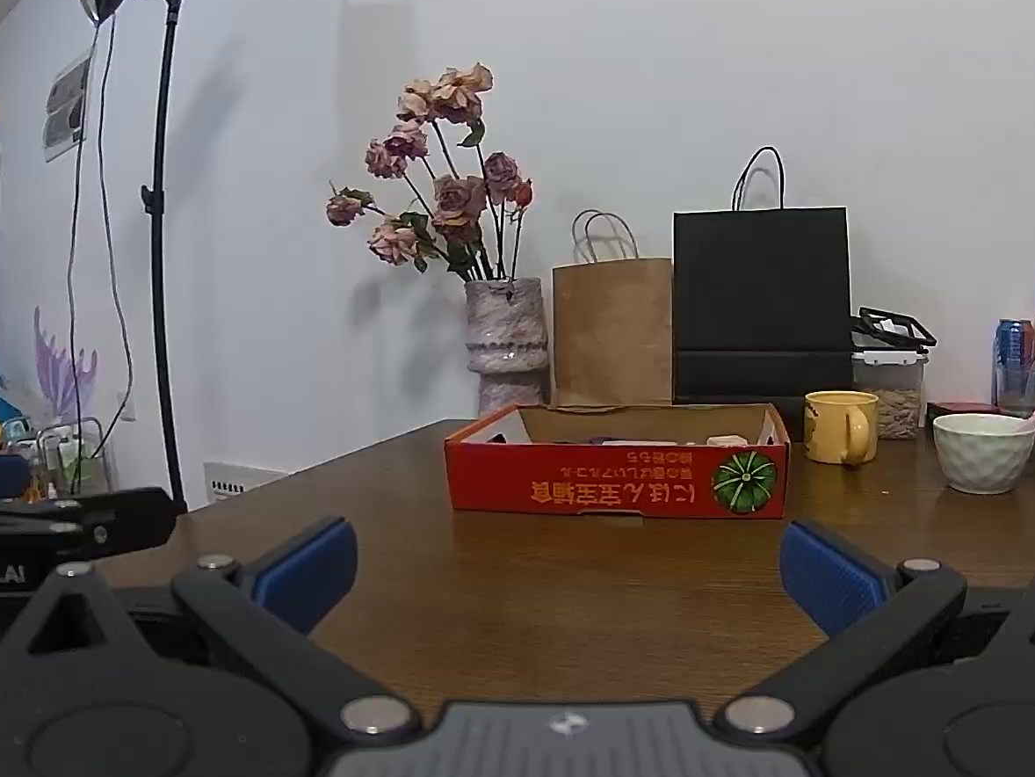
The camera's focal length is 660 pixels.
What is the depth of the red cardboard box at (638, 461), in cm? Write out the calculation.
True size ≈ 32.2 cm
Endpoints: (445, 461), (786, 461)
Size in pixels = 786 − 445 = 341 px
Depth = focal length × true size ÷ size in pixels = 660 × 32.2 ÷ 341 = 62.3 cm
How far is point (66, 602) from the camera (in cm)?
6.4
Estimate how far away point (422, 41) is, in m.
1.15
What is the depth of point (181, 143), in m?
1.42
